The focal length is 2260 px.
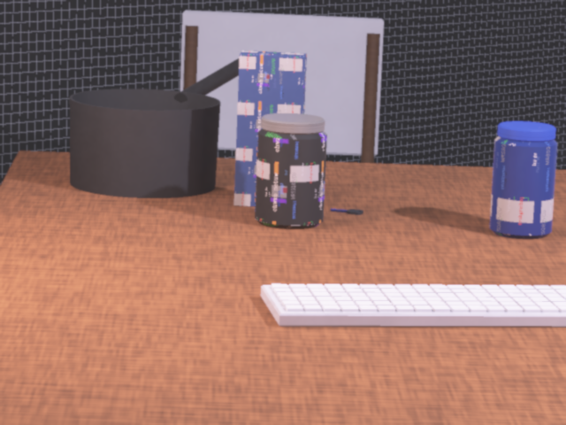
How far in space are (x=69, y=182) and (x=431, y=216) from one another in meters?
0.493

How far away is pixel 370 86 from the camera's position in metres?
4.729

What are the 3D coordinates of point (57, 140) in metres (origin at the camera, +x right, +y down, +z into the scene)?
(-0.624, -0.200, 6.261)

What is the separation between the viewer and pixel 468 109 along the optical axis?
24.422 ft

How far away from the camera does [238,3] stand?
6649 millimetres

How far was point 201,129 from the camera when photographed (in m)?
2.941

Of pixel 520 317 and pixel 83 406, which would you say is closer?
pixel 83 406

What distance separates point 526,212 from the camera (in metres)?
2.748

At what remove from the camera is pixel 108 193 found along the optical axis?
2930 millimetres

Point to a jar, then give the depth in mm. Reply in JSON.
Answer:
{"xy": [290, 171], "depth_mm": 2742}

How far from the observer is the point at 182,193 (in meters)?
2.940

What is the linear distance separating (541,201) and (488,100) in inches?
188.39

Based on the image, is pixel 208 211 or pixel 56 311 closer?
pixel 56 311

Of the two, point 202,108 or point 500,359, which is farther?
point 202,108

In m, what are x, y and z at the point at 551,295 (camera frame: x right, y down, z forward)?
(0.283, 0.087, 2.385)

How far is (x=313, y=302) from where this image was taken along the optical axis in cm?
230.8

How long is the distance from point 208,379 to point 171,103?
1074mm

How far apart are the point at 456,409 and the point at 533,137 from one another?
0.797m

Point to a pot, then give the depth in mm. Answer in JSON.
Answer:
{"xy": [147, 140], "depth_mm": 2907}
